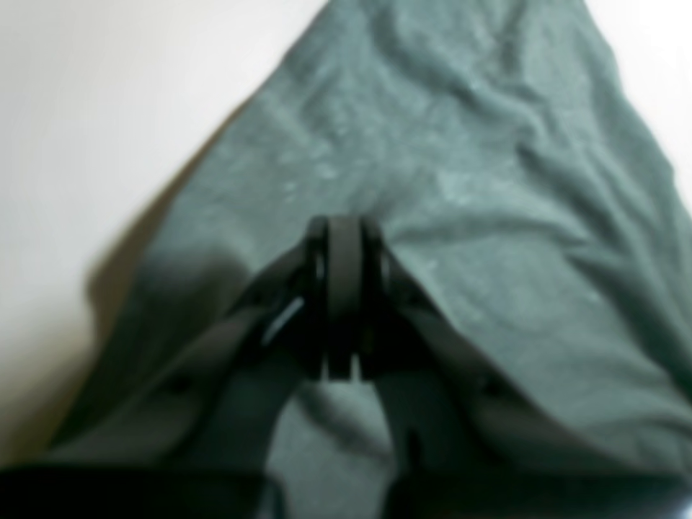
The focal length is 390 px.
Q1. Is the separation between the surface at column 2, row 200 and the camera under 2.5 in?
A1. no

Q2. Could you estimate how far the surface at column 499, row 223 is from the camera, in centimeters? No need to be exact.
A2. 22 cm

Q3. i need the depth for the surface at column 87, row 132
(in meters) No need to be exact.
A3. 0.13 m

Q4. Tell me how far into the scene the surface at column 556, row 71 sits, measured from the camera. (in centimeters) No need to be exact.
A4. 26 cm

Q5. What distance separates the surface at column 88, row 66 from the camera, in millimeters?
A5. 134 mm

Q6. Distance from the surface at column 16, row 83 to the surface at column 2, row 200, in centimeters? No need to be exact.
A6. 4 cm

